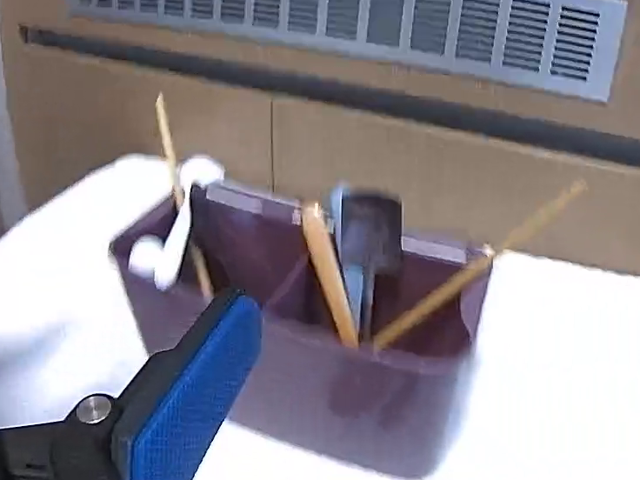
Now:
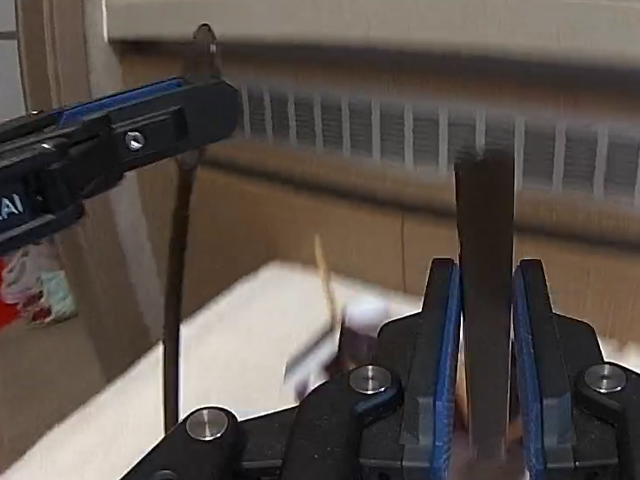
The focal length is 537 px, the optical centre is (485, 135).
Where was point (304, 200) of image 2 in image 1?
[169, 80]
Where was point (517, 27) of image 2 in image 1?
out of view
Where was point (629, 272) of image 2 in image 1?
[528, 164]
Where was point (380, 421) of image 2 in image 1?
on the gripper
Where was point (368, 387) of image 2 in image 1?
on the gripper
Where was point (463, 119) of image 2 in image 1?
out of view
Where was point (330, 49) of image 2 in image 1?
out of view
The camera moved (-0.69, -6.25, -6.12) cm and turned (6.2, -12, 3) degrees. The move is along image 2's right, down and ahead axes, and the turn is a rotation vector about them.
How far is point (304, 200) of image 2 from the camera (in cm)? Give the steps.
Same point in image 1: (169, 80)
Lens distortion: too large to triangulate
Depth: about 60.2 cm
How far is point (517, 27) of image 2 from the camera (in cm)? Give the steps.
Same point in image 1: out of view, so can't triangulate
Depth: about 43.4 cm
